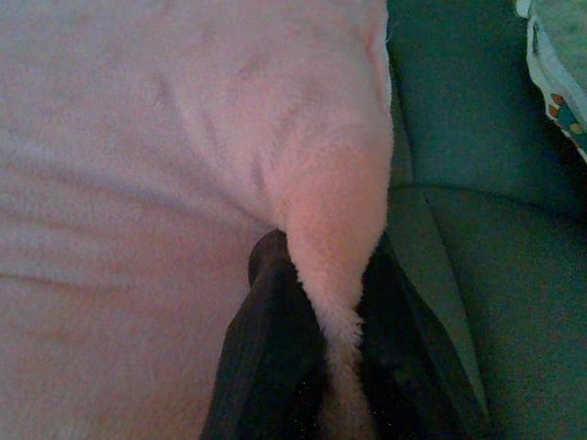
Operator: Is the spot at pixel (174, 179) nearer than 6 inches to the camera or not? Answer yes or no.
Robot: Yes.
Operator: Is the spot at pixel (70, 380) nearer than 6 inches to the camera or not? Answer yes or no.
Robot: Yes.
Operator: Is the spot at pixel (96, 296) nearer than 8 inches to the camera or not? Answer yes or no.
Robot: Yes.
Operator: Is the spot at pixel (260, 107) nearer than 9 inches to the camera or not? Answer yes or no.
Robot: Yes.
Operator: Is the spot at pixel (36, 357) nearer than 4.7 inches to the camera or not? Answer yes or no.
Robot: Yes.
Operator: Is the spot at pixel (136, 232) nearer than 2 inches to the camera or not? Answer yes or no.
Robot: No.
